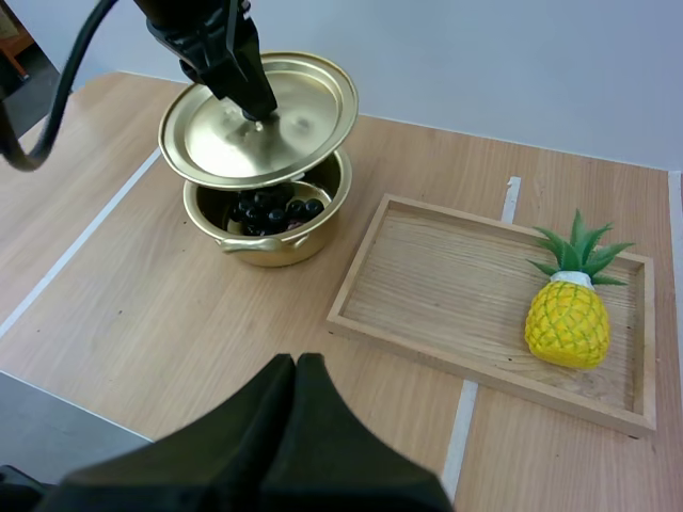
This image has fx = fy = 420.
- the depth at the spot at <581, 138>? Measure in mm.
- ~467 millimeters
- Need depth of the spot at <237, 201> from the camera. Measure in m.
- ~0.439 meters
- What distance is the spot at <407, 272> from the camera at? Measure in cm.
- ~40.1 centimeters
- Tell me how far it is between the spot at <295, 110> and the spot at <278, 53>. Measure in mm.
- ~71 millimeters
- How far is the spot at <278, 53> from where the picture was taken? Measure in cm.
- ~38.3 centimeters
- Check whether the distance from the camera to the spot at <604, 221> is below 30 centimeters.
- no
